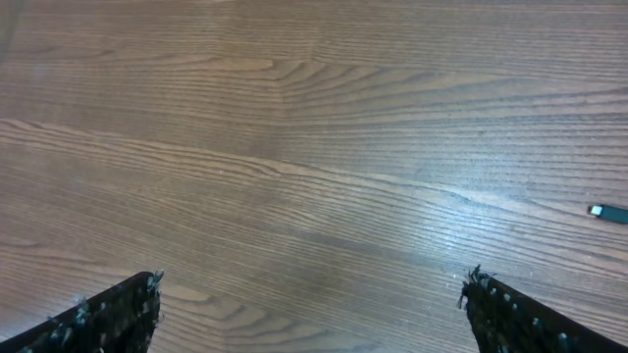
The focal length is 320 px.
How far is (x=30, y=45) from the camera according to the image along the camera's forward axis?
0.505 m

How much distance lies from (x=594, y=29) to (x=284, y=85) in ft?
1.057

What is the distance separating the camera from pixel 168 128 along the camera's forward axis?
41.2 cm

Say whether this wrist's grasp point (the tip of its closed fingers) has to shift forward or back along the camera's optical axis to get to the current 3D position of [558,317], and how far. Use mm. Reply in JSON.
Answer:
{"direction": "back", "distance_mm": 27}

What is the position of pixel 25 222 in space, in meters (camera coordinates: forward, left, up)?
(0.443, 0.408, -0.062)

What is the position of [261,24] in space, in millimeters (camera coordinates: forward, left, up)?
(406, 69, 197)

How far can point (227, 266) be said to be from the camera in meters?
0.358

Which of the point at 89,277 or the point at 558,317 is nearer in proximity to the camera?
the point at 558,317

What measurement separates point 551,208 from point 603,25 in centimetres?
18.9

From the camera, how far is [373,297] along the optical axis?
315mm

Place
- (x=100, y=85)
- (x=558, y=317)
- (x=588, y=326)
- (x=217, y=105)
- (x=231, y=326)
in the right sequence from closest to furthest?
1. (x=558, y=317)
2. (x=588, y=326)
3. (x=231, y=326)
4. (x=217, y=105)
5. (x=100, y=85)

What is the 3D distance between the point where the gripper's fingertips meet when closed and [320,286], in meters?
0.247

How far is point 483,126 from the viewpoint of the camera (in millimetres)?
319

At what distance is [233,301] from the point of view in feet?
1.145

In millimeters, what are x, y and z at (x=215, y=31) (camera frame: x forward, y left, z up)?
(422, 133, 194)

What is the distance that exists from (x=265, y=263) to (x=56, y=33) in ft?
1.638

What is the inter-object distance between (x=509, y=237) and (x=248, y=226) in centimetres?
26.5

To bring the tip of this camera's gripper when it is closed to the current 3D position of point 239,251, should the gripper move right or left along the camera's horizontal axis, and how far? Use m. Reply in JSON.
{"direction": "left", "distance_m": 0.084}

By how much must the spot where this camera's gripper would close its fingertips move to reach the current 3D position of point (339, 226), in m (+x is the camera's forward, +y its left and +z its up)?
(0.240, -0.026, -0.018)

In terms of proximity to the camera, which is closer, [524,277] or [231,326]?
[524,277]

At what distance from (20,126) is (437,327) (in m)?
0.630

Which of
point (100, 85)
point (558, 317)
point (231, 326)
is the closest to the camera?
point (558, 317)

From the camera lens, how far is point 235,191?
0.372m

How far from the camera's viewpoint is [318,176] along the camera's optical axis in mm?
351

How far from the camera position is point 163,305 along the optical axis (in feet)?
1.210

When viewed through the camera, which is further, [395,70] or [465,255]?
[395,70]

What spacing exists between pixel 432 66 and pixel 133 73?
39.4 cm
